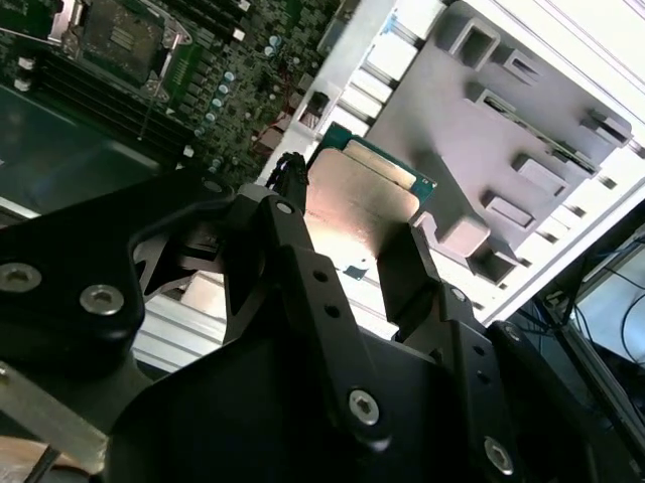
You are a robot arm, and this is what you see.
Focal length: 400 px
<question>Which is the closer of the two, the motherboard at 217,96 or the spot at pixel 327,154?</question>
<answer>The spot at pixel 327,154.</answer>
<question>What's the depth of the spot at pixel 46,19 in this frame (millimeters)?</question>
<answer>Around 330mm.</answer>
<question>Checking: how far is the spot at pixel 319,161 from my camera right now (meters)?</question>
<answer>Around 0.142m.</answer>
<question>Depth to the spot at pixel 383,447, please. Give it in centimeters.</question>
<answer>Around 6.1cm.</answer>
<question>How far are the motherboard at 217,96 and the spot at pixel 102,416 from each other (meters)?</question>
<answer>Around 0.340m.</answer>
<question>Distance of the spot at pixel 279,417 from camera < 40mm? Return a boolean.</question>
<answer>False</answer>
